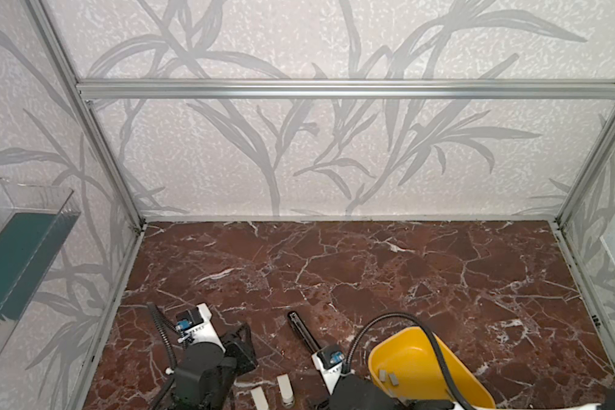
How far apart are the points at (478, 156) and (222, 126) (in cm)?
63.7
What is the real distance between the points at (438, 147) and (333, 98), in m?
0.291
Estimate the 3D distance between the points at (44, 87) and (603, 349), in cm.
130.2
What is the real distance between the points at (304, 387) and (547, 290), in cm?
63.6
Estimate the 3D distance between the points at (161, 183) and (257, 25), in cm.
49.7
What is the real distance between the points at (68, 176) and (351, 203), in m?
0.687
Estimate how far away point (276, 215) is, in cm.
128.1
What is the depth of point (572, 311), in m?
1.061
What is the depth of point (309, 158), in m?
1.133
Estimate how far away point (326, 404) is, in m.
0.713
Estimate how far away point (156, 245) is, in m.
1.184
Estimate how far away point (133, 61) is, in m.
0.932
